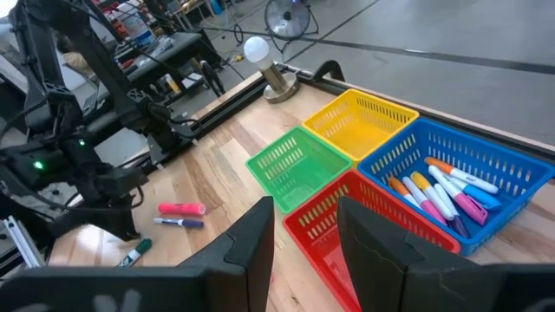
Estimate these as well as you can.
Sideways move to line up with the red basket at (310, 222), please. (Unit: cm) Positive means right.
3

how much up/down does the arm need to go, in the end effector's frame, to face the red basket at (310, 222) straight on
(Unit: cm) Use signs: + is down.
15

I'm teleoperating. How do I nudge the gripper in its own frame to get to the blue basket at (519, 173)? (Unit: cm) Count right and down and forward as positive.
(23, 6, 16)

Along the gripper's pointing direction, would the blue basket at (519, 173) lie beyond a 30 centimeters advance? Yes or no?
No.

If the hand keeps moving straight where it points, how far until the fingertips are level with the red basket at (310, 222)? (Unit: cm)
21

